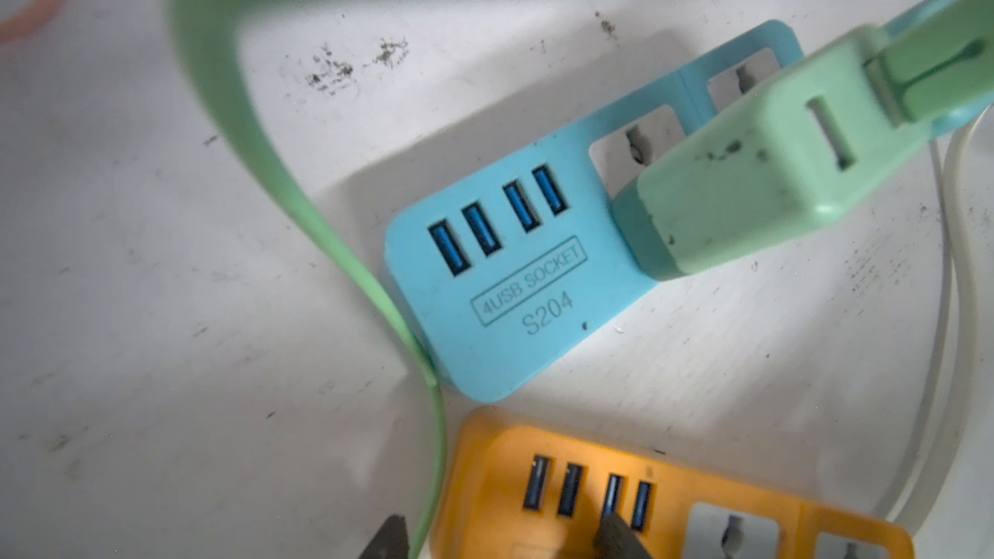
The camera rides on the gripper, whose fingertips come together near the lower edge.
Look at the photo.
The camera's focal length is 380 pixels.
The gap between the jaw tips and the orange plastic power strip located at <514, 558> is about 0.6 cm.
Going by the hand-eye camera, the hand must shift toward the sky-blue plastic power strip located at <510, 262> up.
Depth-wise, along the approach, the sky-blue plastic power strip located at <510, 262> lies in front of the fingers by 2.8 cm.
